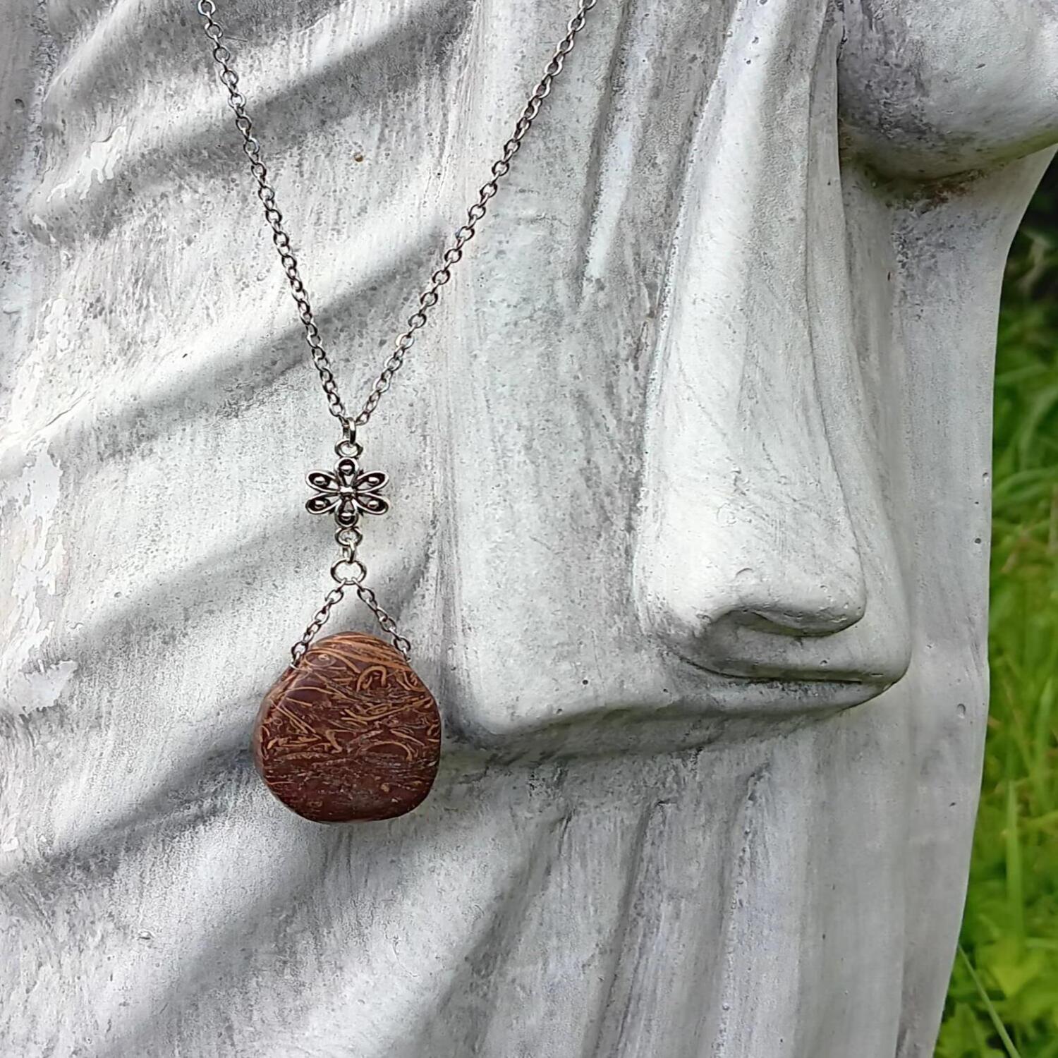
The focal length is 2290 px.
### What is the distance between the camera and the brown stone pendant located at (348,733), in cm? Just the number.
37.2

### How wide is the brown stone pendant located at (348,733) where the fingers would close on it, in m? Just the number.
0.030

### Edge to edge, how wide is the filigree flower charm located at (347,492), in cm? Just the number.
1.2

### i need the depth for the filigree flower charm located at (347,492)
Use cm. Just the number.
37.9

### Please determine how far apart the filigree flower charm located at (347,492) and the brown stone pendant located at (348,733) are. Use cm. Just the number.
4.0

